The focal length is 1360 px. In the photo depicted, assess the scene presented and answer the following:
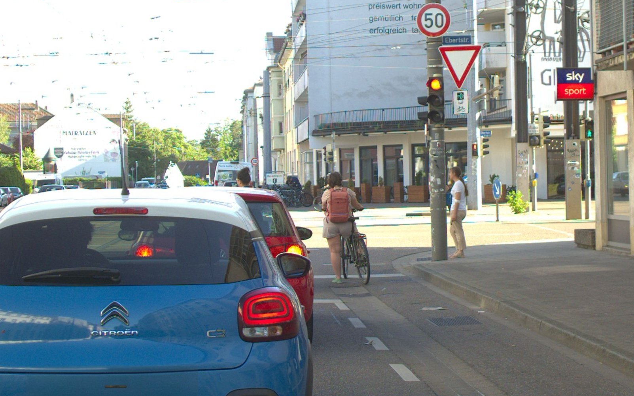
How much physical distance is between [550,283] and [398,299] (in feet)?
6.64

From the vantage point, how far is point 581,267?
19.6 metres

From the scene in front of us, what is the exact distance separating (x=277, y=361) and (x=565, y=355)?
6408mm

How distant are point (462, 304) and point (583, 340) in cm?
480

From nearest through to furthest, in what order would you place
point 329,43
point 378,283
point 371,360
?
point 371,360 → point 378,283 → point 329,43

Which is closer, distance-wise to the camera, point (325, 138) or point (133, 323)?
point (133, 323)

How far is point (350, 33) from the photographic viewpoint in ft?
242

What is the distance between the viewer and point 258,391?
5.62m

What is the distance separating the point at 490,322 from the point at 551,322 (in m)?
1.49

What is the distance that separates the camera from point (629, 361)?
10.4 meters

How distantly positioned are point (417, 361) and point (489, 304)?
180 inches

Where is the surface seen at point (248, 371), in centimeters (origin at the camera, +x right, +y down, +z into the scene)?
(-29, 72, 565)

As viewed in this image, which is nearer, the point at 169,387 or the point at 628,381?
the point at 169,387

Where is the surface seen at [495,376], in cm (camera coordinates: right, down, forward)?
(139, 138, 1058)

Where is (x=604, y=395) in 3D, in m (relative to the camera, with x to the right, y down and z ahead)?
(2.02, 1.38, 9.51)

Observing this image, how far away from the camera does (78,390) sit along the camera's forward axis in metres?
5.53

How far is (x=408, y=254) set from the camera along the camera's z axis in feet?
86.4

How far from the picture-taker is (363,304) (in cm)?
1730

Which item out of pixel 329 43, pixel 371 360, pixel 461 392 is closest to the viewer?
pixel 461 392

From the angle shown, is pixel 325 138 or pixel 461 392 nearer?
pixel 461 392

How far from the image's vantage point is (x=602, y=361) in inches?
440

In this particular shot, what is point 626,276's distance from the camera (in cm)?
1757

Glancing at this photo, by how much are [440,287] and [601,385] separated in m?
9.25
